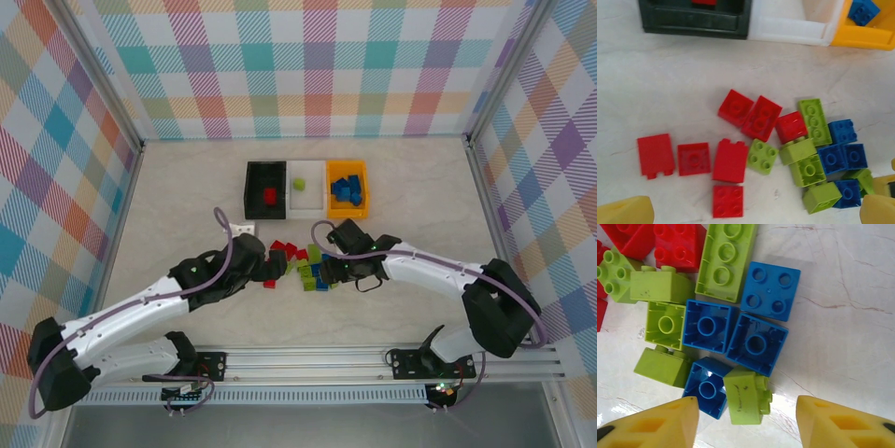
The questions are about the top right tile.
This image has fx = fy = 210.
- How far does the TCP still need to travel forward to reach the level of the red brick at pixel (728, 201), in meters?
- around 0.09 meters
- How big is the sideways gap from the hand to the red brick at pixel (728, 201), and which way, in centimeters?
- left by 3 centimeters
